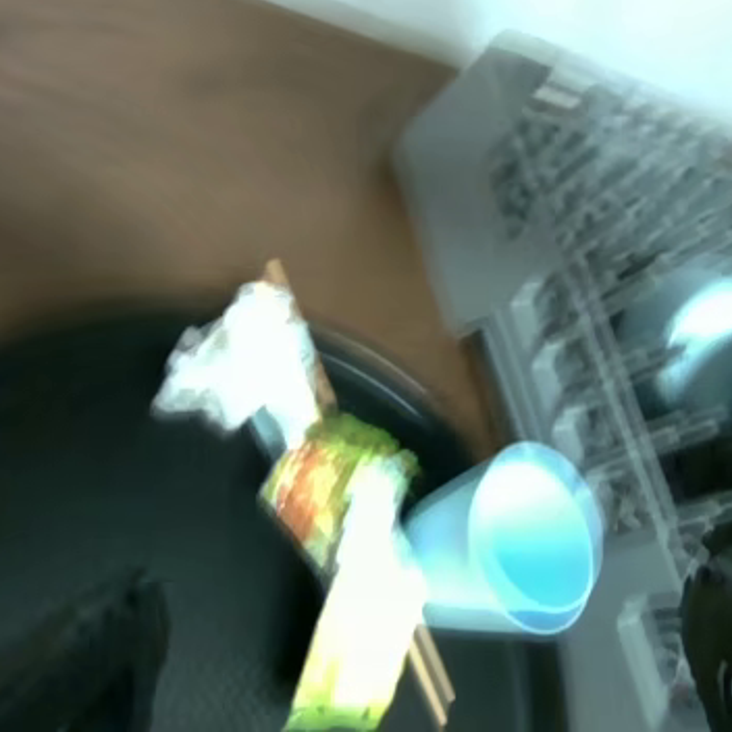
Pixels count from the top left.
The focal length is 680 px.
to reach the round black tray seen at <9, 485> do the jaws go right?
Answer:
Nope.
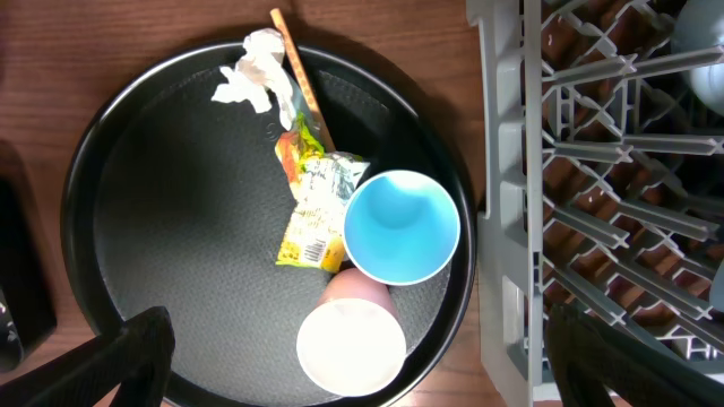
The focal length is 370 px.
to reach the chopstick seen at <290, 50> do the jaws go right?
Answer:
Nope.
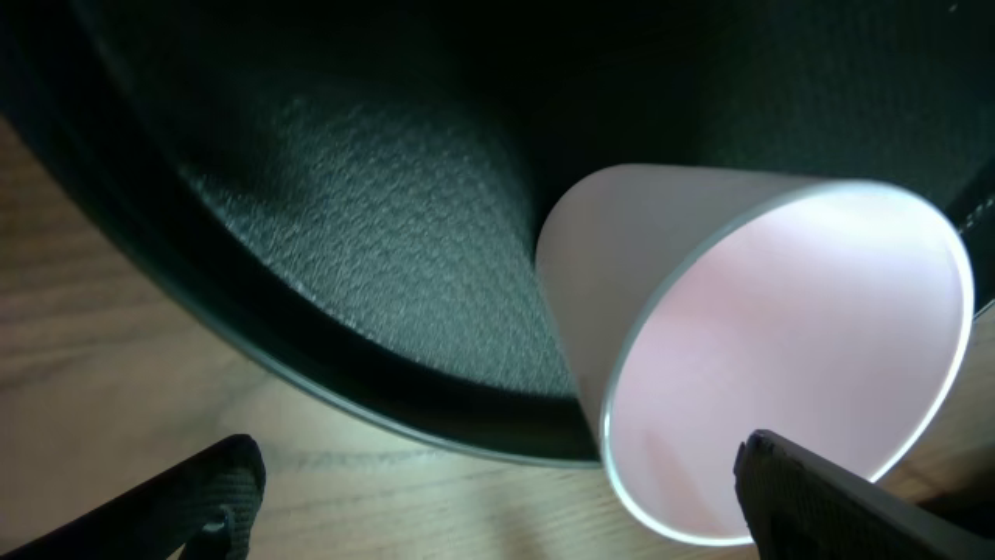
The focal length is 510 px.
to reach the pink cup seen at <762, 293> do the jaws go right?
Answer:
Yep.
